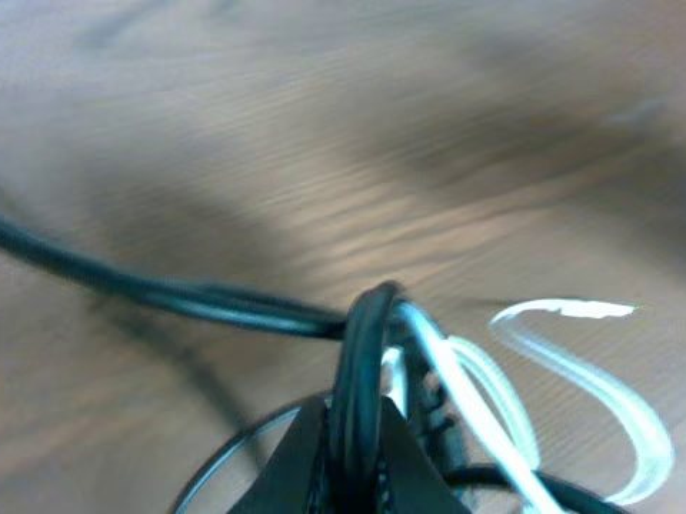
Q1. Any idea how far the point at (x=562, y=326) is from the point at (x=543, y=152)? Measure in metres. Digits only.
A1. 0.137

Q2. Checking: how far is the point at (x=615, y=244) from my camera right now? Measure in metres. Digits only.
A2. 0.330

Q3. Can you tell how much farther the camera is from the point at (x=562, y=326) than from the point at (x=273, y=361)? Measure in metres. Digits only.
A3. 0.042

